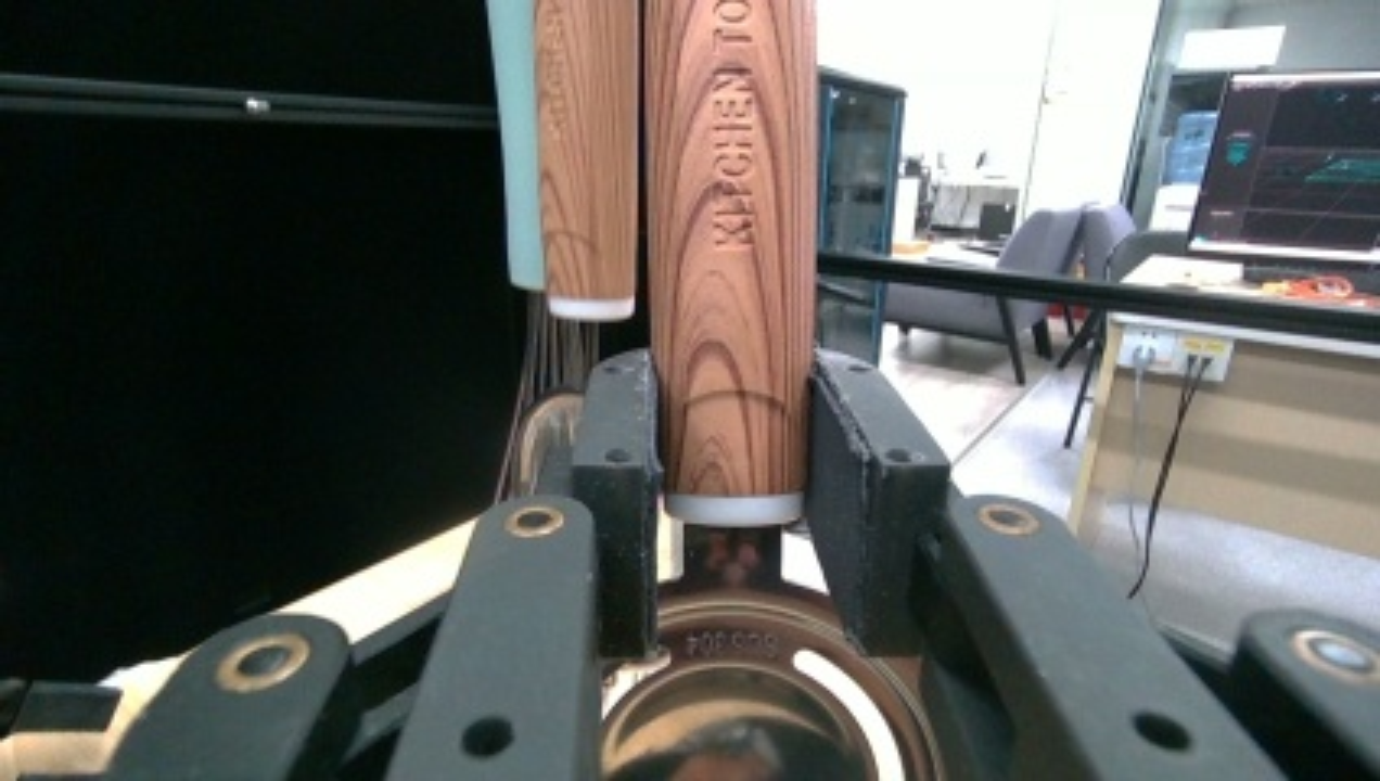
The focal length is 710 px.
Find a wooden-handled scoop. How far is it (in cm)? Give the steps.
Position in the image: (730, 47)
Edges: (649, 263), (812, 263)
Span in the image = 812 − 649 = 163 px
Real span ≈ 2.3 cm
Distance from the camera = focal length × real span / span in the image = 710 × 2.3 / 163 = 10.0 cm
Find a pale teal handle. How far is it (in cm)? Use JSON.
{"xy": [515, 122], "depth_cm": 15.7}
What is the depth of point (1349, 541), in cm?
125.4
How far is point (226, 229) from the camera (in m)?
1.01
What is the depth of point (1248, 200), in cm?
141.2
